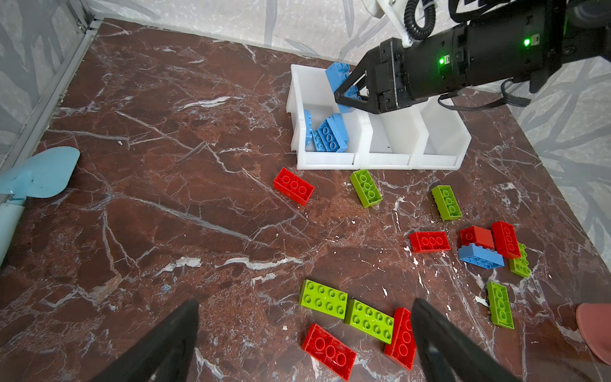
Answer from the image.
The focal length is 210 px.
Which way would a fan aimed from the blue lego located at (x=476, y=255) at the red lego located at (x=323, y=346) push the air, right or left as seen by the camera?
left
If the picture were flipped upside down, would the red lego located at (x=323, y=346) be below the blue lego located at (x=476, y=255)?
no
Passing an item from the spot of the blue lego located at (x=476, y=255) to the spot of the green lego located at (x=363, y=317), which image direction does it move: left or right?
left
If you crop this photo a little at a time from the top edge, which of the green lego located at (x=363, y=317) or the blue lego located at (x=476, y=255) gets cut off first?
the blue lego
